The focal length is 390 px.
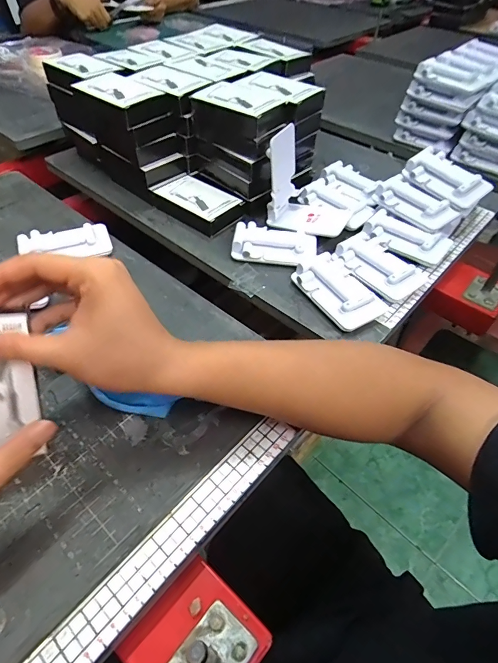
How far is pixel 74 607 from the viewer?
0.866 feet

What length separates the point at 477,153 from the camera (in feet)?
2.270

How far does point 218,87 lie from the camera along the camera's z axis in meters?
0.527

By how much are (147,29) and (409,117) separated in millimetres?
976

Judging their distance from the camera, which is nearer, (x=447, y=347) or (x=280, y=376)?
(x=280, y=376)

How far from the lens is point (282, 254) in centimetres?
49.4

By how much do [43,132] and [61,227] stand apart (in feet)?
1.061

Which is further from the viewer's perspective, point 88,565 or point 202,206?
point 202,206

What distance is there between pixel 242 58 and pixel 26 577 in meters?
0.725

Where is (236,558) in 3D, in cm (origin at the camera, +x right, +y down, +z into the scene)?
(-1.5, 27.5, 46.9)

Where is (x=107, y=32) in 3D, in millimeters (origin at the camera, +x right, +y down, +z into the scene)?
(-446, -946, 1227)

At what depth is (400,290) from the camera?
46.0 cm

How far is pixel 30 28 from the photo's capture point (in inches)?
47.48

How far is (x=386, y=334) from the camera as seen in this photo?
42.6 centimetres

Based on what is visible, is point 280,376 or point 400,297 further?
point 400,297

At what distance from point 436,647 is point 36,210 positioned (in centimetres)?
69.0

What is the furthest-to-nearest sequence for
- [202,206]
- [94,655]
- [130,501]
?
[202,206], [130,501], [94,655]

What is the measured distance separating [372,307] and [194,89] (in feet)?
1.218

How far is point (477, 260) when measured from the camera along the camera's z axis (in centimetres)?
122.2

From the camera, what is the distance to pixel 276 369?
0.985 feet

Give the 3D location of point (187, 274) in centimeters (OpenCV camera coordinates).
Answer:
(-9.9, -9.2, 62.4)

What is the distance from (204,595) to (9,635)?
127mm

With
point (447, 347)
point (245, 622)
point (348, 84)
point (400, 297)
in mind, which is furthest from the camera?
point (447, 347)
